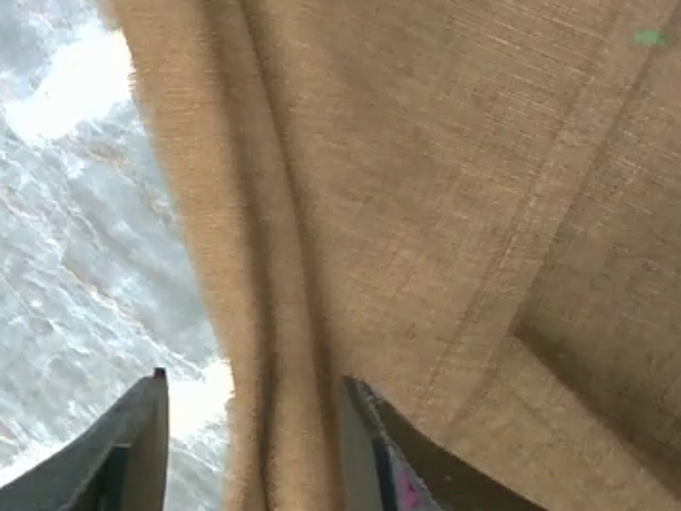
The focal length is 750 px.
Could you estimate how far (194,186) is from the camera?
183mm

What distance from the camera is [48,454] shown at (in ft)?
0.75

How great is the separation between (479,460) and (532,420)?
0.02 meters

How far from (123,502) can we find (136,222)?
0.13 m

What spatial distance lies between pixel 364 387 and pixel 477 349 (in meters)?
0.06

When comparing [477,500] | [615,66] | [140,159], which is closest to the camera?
[477,500]

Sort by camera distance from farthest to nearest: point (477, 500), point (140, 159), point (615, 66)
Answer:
point (140, 159)
point (615, 66)
point (477, 500)

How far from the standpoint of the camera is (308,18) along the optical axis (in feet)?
0.60

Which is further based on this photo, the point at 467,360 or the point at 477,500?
the point at 467,360

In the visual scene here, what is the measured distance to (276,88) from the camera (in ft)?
0.60

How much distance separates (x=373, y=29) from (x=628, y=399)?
11.4 cm

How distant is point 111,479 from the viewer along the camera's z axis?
91mm

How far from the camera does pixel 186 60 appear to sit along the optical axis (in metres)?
0.18

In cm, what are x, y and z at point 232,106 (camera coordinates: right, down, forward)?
(-2.6, -3.6, 18.0)

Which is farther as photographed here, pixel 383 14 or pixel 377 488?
pixel 383 14

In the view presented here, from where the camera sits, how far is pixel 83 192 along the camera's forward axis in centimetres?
20.8

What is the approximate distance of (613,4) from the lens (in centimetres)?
18.0

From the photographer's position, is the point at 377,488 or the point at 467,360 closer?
the point at 377,488

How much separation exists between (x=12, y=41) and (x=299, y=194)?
0.09 m

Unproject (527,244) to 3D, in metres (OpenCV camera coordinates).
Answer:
(0.046, -0.003, 0.194)

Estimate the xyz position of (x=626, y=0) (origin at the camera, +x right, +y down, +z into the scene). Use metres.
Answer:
(0.064, -0.058, 0.179)

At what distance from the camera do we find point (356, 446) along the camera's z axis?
0.12 metres

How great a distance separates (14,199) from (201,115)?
2.86 inches
